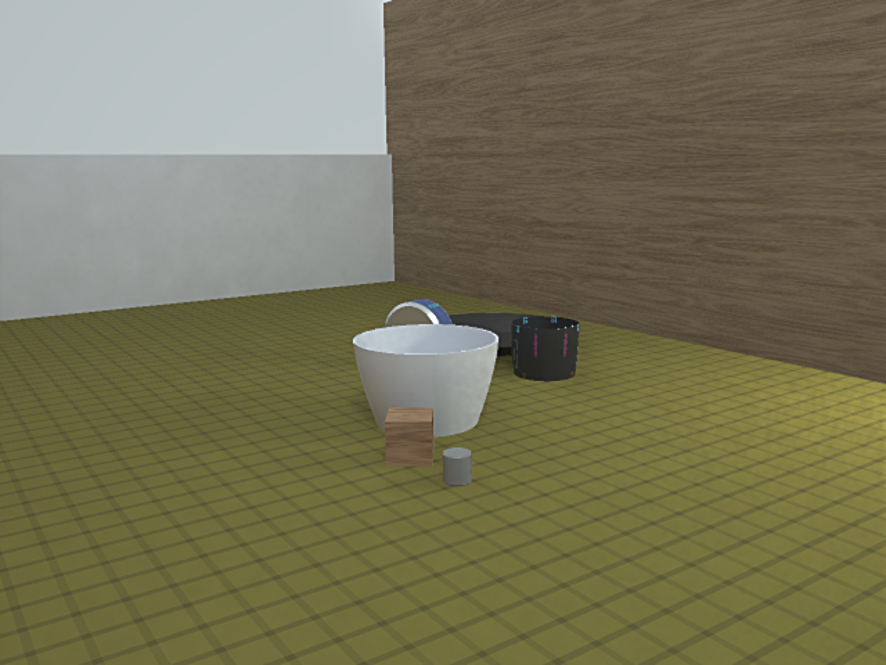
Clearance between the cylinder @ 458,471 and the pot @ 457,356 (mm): 87
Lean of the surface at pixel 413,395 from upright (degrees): 14
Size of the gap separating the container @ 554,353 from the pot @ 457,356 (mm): 117
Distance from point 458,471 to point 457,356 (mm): 124
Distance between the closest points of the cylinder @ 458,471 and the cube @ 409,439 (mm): 28
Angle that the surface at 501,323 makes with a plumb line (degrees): 69
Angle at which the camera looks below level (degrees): 12
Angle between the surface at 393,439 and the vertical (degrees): 0
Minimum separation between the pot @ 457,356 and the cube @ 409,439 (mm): 21
